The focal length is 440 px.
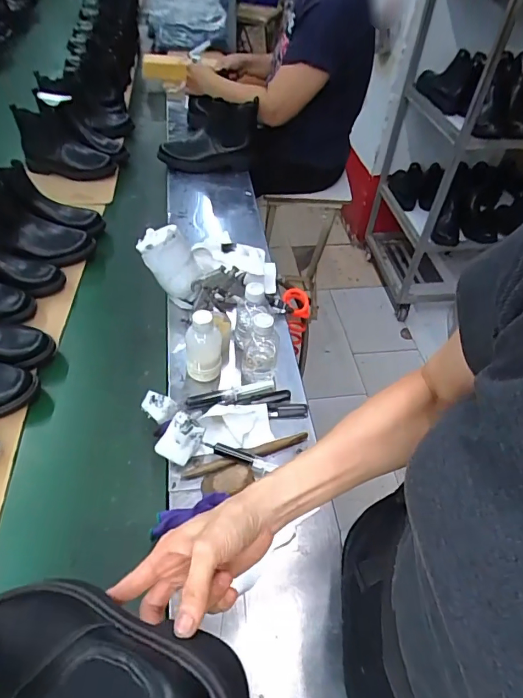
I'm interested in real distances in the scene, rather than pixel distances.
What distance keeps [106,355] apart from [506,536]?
0.793m

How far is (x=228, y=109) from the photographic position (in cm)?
124.4

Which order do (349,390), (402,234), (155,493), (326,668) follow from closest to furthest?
(326,668) < (155,493) < (349,390) < (402,234)

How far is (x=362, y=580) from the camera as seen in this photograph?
0.400 metres

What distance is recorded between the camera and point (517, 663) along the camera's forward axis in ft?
0.629

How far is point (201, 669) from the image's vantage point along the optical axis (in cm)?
28.1

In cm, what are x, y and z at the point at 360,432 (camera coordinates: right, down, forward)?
(9.0, 7.6, 39.7)

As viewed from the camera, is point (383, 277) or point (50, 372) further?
point (383, 277)

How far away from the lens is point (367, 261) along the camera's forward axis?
234.1 centimetres

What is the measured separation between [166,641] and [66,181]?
46.93 inches

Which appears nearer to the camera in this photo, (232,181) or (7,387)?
(7,387)

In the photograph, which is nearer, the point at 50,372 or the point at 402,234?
the point at 50,372

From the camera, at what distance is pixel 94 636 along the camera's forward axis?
0.301 m

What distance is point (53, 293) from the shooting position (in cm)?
91.0

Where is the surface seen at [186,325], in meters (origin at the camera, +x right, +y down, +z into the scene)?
(-0.142, -0.045, 0.824)

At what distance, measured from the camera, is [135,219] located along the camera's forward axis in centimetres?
113.2

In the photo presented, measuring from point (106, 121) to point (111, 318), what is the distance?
0.841 meters

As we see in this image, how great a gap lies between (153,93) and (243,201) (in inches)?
33.18

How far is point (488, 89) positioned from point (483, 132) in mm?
134

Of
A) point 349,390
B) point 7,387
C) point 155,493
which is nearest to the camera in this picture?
point 155,493

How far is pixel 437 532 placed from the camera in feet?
0.782

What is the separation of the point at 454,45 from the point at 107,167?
4.059ft

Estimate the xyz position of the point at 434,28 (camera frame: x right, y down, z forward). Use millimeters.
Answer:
(581, -1072, 1460)
